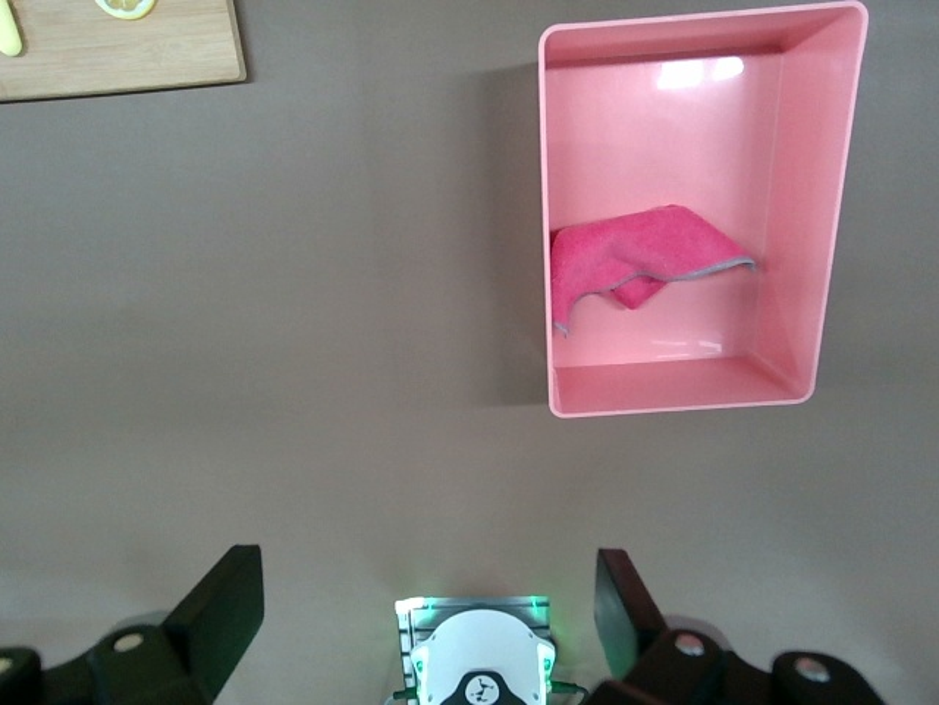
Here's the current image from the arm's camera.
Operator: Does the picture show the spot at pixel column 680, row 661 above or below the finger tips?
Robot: below
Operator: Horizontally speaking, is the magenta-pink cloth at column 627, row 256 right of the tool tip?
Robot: yes
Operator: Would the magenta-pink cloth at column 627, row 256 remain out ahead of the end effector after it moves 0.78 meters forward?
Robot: no
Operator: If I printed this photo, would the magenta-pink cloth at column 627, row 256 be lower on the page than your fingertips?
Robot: no
